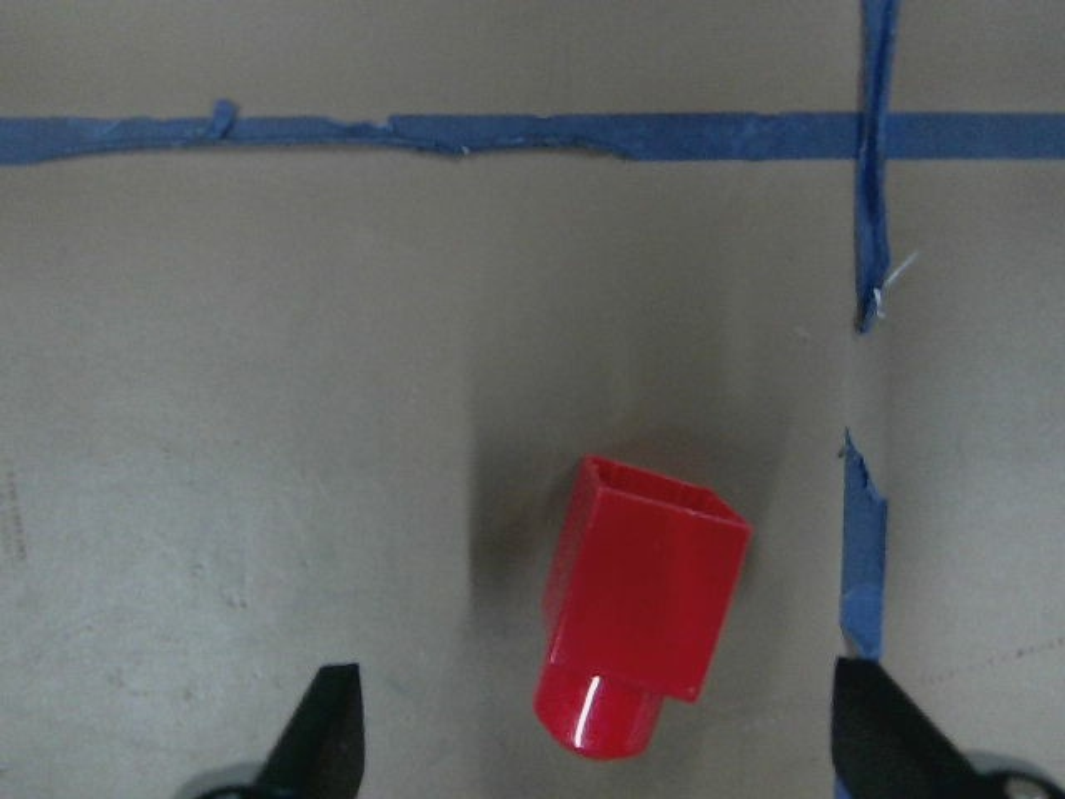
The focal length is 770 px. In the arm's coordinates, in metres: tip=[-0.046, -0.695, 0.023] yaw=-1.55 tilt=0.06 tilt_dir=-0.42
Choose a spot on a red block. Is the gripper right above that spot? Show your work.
Red block: at (649, 556)
Where the gripper would land: (592, 678)
Offset right in the image ~ 0.010 m
Offset up in the image ~ 0.029 m
Image right, in the arm's axes = (cos(yaw), sin(yaw)) = (cos(-1.55), sin(-1.55)) = (0.021, -1.000)
Image up, in the arm's axes = (-sin(yaw), cos(yaw)) = (1.000, 0.021)
Move = offset right * image right + offset up * image up = 0.010 * (0.021, -1.000) + 0.029 * (1.000, 0.021) = (0.029, -0.009) m
New position = tip + move = (-0.046, -0.695) + (0.029, -0.009) = (-0.017, -0.704) m
Distance to move = sqrt(0.029**2 + (-0.009)**2) = 0.030 m
Lined up (within 0.02 m)? 0.030 >= 0.02, so no
